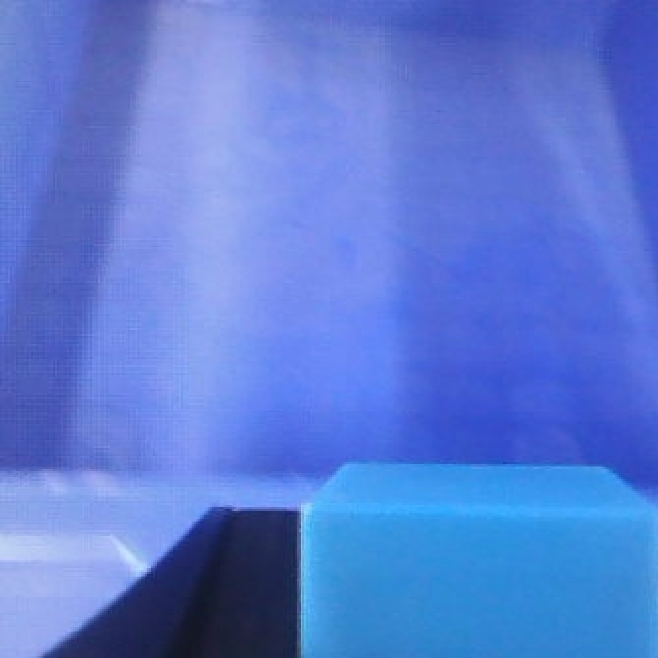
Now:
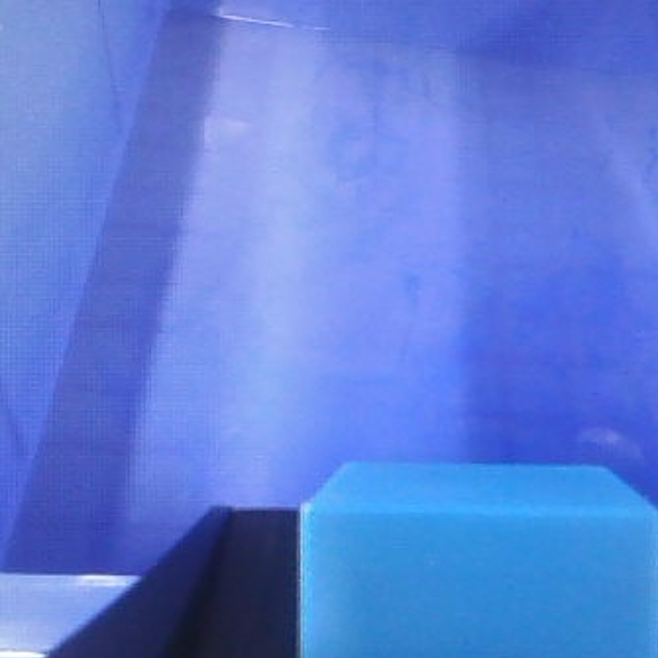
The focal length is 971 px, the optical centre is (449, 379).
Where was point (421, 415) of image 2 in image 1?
[356, 372]
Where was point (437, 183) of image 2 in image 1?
[371, 152]
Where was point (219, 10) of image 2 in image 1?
out of view
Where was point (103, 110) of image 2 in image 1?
[35, 82]
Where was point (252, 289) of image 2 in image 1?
[188, 255]
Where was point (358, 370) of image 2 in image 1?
[294, 330]
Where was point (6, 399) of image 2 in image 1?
out of view
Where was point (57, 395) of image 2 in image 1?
out of view
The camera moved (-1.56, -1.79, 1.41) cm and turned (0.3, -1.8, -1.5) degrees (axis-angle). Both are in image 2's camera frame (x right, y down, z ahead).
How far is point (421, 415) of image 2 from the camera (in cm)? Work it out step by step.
Match in image 1: (356, 372)
Lens distortion: small
Corrected for the turn = (356, 372) rotated by (-0.3, 1.8, 1.5) degrees = (387, 375)
Parallax in y = 375 − 415 = -40 px
Pixels from centre = 375 − 379 = -4 px
Depth = (focal length × move down − pixels from centre × move ahead) ÷ parallax = (971 × (-1.79) − (-4) × 1.41) ÷ (-40) = (-1738.09 − (-5.64)) ÷ (-40) = -1732.45 ÷ (-40) = 43.3 cm
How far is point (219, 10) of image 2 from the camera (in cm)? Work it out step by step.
Match in image 1: out of view, so can't triangulate
Depth ≈ 57.1 cm
